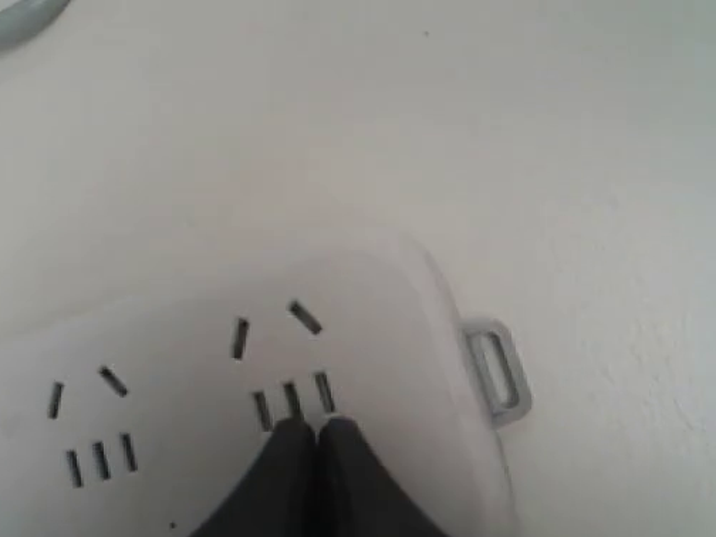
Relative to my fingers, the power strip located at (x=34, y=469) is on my left.
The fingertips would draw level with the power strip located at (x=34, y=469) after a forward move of 0.022 m.
